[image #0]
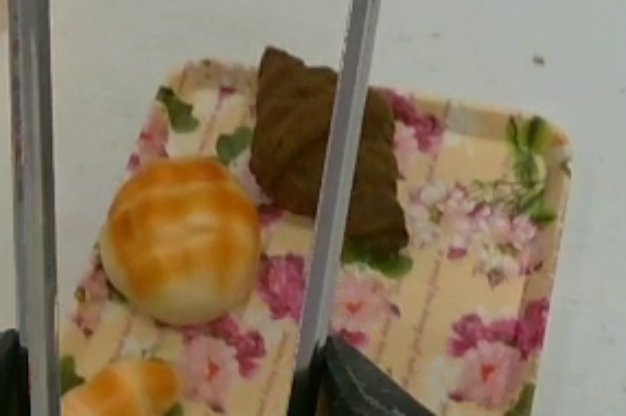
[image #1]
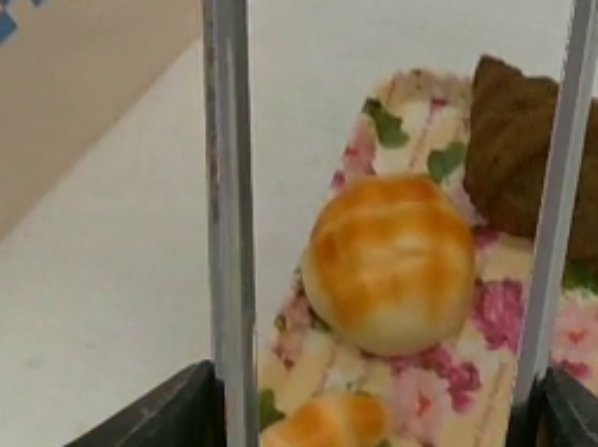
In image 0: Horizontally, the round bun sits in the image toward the left.
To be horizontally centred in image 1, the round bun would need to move left.
